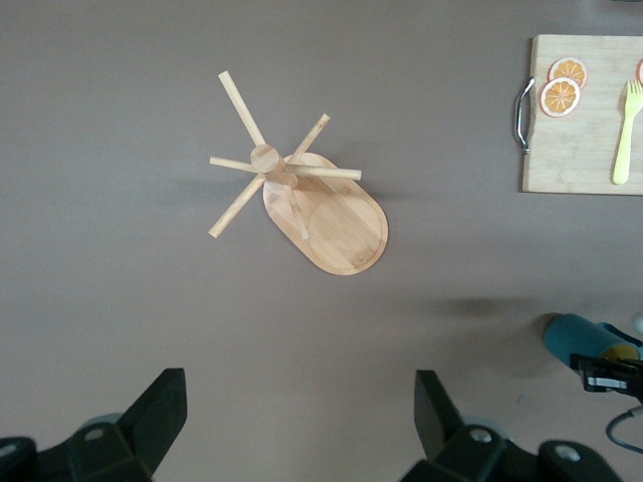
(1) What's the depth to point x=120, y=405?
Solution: 0.652 metres from the camera.
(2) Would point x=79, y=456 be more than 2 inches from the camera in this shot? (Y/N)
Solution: Y.
